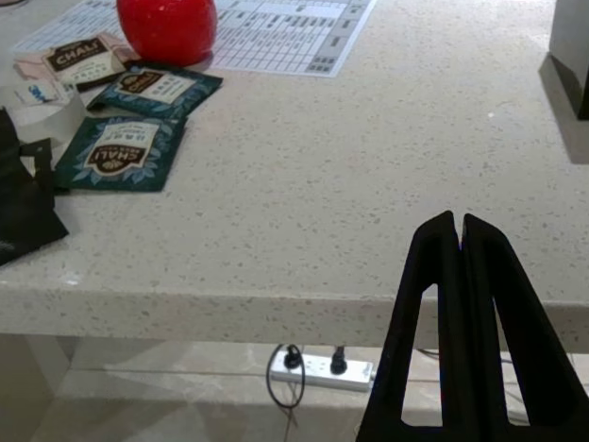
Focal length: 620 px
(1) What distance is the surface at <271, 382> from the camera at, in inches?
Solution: roughly 55.4 in
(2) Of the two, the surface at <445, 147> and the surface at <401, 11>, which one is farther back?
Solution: the surface at <401, 11>
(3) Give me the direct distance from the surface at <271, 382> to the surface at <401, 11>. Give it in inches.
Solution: roughly 38.3 in
